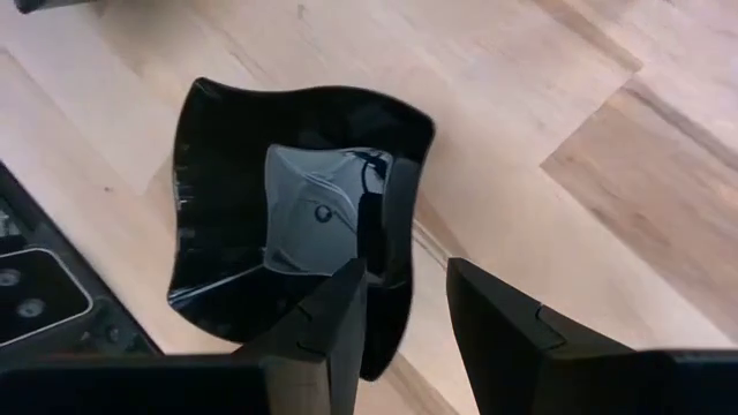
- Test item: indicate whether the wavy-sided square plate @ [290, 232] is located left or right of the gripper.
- Left.
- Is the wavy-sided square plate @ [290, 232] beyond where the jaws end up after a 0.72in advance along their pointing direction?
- Yes.
